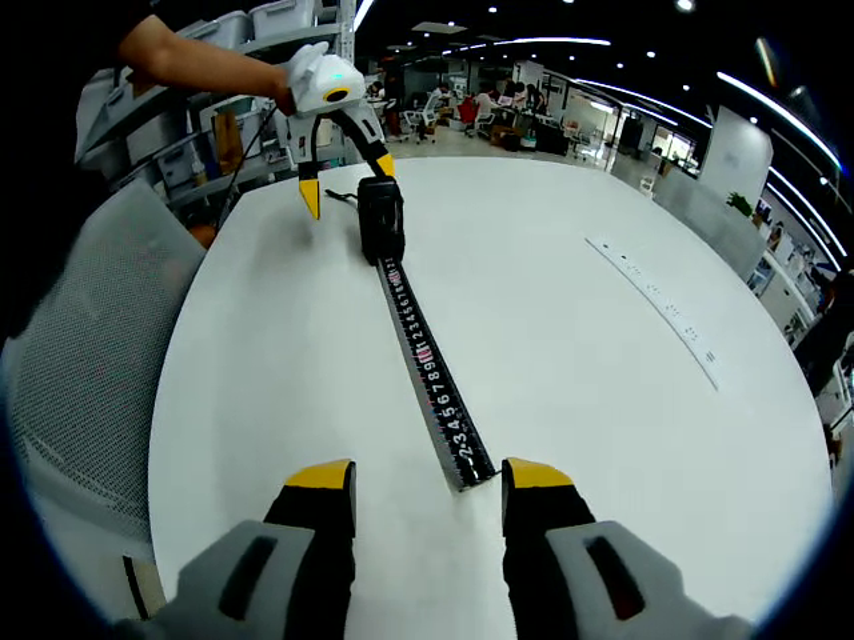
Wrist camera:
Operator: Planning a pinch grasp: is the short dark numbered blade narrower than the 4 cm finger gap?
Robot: Yep
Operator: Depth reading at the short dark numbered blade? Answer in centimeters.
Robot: 16.5
